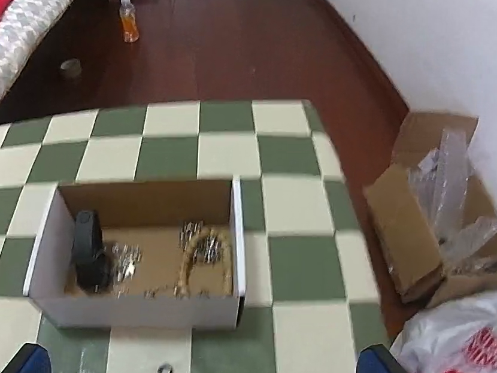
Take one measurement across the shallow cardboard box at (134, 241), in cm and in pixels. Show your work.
Physical span ≈ 13.4 cm
Edge pixels: (134, 182), (134, 326)
Span in the image = 326 - 182 = 144 px
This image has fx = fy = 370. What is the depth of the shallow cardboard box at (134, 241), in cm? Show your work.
Distance from the camera = focal length · physical span / span in the image = 370 · 13.4 / 144 = 34.4 cm
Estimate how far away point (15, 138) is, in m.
0.494
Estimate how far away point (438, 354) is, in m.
0.604
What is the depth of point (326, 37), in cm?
152.9
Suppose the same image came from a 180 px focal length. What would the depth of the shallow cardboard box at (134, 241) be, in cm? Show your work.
Distance from the camera = focal length · physical span / span in the image = 180 · 13.4 / 144 = 16.8 cm
